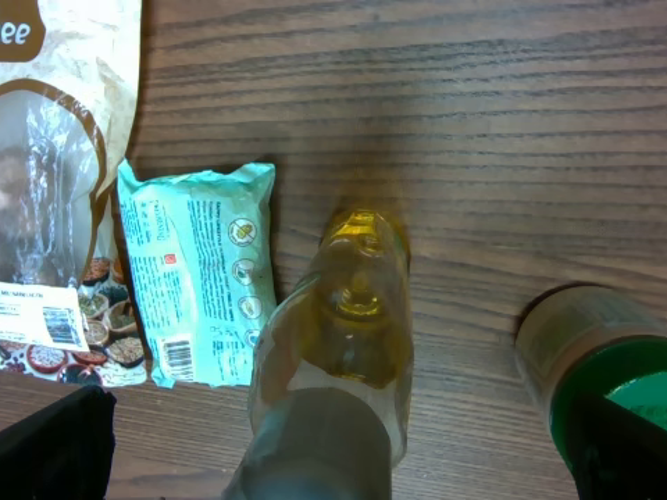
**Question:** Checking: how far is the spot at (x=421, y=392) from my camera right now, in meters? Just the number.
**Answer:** 0.249

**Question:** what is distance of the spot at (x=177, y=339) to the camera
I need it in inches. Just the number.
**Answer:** 9.5

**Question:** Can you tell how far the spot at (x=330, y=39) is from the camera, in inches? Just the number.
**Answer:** 8.2

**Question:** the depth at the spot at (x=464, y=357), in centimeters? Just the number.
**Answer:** 24.0

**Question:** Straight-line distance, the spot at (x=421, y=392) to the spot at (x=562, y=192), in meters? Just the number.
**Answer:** 0.129

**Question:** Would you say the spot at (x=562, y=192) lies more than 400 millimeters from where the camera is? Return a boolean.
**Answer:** False

